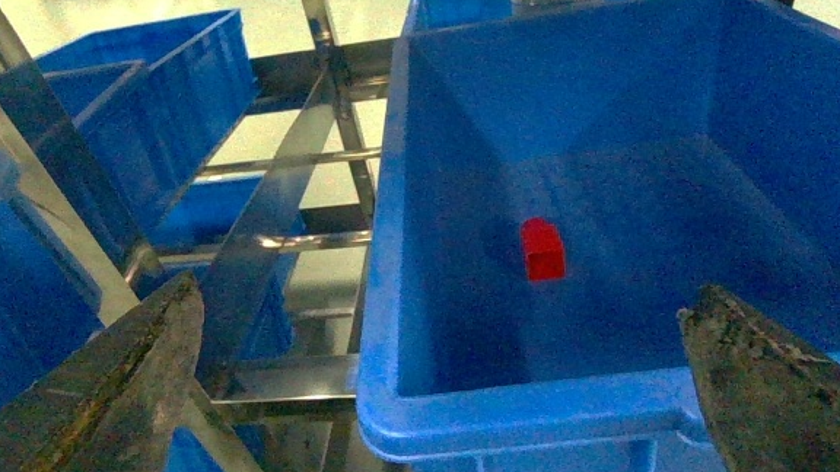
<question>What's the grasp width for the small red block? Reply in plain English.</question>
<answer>Best guess: 3.6 centimeters.</answer>
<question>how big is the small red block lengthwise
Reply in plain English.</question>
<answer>I make the small red block about 5.7 centimeters.</answer>
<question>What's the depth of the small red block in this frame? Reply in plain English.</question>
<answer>Depth: 50.1 centimeters.</answer>
